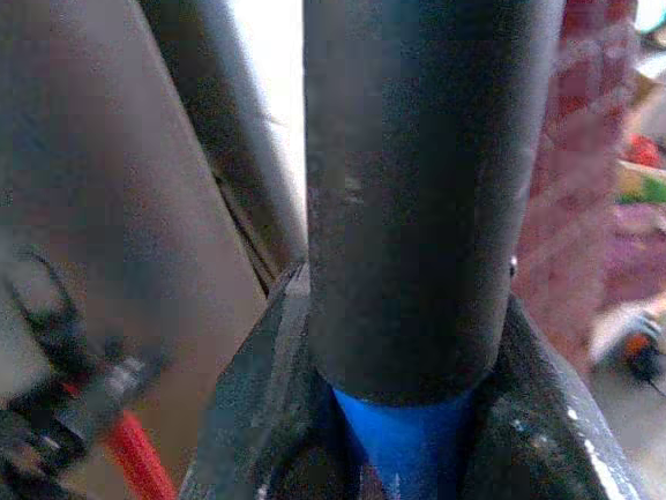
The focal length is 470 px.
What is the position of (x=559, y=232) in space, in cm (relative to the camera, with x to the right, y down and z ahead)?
(15.7, -1.2, 32.0)

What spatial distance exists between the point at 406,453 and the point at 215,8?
1.887 ft

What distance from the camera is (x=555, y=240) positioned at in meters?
0.323

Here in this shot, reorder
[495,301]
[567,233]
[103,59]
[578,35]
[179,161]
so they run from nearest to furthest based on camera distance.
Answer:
[495,301]
[578,35]
[567,233]
[103,59]
[179,161]

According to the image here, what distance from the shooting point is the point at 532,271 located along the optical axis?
0.320m

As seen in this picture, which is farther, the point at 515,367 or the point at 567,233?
the point at 567,233

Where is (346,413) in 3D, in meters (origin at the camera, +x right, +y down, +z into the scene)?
(0.002, 0.021, 0.061)

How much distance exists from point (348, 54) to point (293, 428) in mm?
48

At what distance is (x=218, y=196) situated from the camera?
56.0cm

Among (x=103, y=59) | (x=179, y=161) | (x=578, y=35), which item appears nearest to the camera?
(x=578, y=35)

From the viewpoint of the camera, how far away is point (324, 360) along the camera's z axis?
0.061 m

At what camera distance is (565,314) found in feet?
1.251

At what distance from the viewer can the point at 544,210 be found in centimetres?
29.7

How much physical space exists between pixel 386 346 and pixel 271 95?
523 mm

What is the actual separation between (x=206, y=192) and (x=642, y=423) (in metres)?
0.911

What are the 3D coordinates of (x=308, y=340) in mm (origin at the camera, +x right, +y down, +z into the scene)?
(-3, 12, 63)

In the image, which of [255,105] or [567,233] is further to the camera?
[255,105]

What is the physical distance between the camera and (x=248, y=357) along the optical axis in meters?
0.065

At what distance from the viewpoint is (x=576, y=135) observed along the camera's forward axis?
28.5 cm

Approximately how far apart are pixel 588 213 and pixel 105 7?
0.447 meters

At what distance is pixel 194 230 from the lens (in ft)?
1.821

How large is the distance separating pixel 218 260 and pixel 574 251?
1.325 ft

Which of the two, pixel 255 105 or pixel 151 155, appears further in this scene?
pixel 255 105
